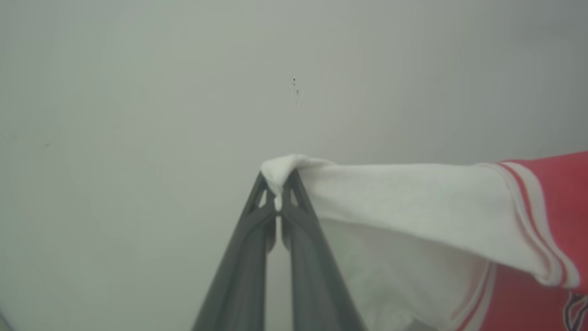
Find the distance between point (157,214) and the camera. Report lengths in centimetres. Round it.

It's roughly 50 cm from the lens.

Of point (44,66) and point (535,146), which is a longer way from the camera?

I think point (535,146).

Need depth of point (382,42) from the camera. Report lengths in centimetres. Round it.

54 cm.

